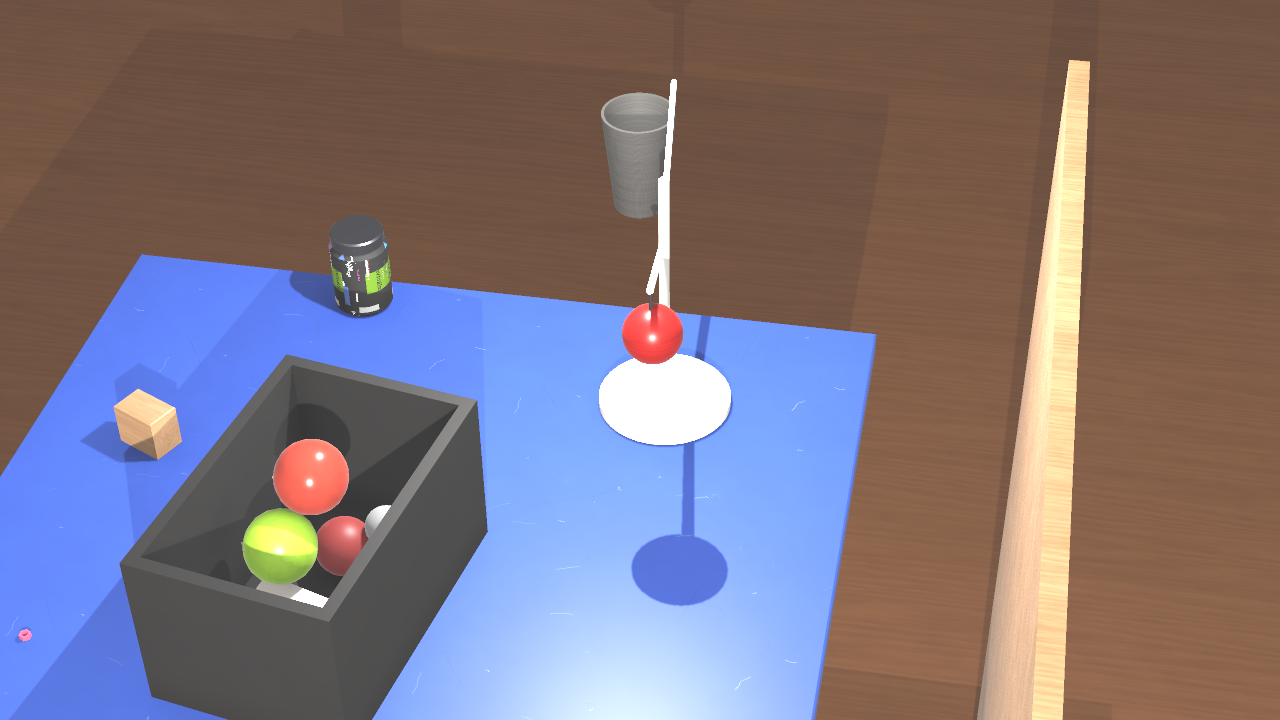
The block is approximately 0.08 m in width.
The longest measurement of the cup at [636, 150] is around 0.13 m.
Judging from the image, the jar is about 0.11 m long.
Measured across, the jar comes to 0.06 m.
